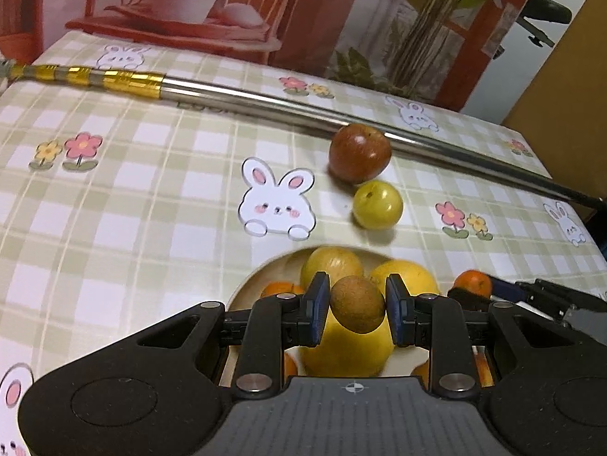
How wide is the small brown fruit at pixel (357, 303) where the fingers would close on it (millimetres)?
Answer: 20
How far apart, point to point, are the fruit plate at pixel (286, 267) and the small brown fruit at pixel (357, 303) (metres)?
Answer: 0.127
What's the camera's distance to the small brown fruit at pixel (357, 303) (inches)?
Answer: 5.1
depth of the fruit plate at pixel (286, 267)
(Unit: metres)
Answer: 0.246
